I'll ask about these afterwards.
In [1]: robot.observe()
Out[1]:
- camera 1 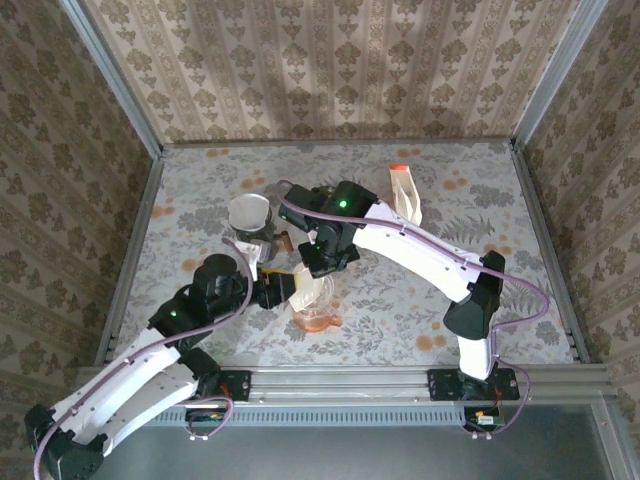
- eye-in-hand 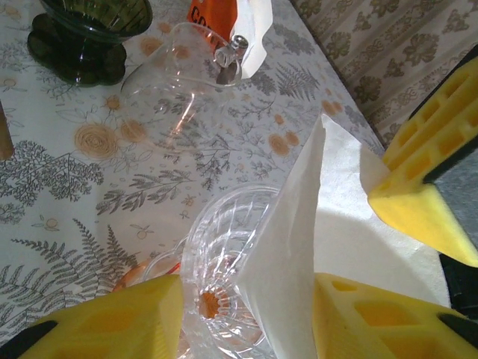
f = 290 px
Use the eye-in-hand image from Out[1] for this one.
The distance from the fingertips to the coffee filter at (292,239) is 21 millimeters.
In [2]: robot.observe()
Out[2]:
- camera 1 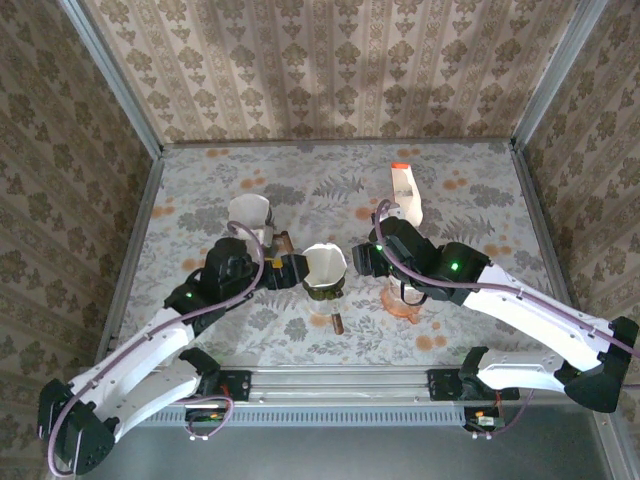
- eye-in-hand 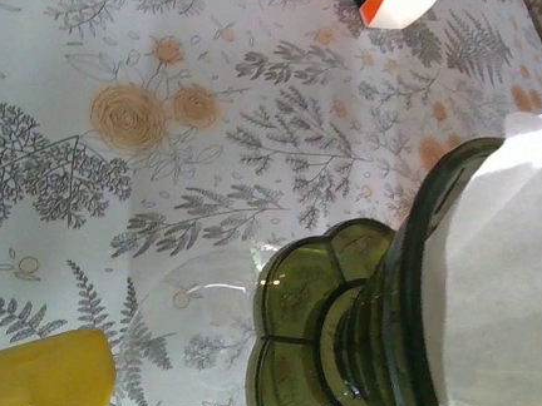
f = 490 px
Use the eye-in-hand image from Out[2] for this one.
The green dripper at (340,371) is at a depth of 162 millimeters.
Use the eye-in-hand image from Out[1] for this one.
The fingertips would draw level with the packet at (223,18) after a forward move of 393 millimeters.
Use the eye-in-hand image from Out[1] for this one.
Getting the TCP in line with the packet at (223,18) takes 28 millimeters to the left and 99 millimeters up.
